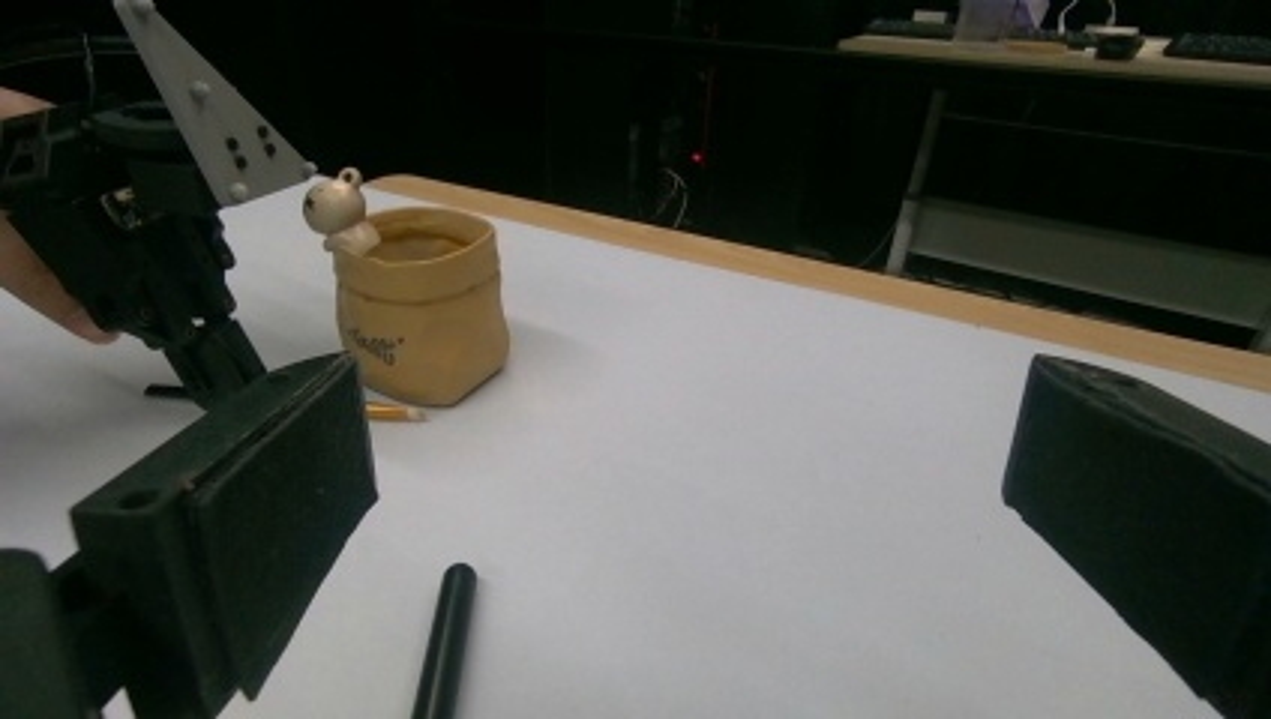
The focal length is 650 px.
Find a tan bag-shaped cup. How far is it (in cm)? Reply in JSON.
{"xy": [421, 322], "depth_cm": 29.0}
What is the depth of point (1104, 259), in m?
1.424
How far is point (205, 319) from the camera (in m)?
0.305
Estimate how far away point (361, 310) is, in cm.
29.6
